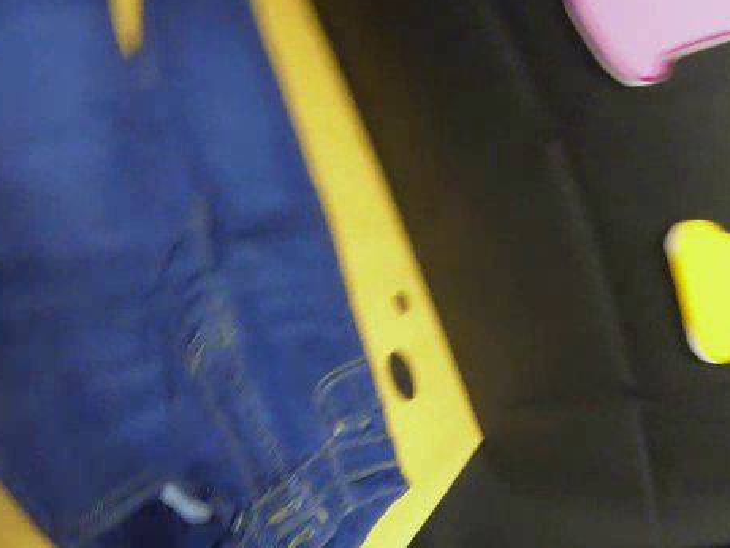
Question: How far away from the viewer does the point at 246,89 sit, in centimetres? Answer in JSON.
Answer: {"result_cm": 42.9}

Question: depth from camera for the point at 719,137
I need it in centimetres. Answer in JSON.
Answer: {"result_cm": 37.3}

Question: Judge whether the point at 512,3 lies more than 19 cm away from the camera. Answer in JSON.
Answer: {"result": true}

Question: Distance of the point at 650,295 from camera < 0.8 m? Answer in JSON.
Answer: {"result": true}

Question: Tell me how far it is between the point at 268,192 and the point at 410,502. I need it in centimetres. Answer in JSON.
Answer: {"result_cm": 33.0}

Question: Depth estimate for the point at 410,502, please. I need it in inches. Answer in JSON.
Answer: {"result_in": 16.2}

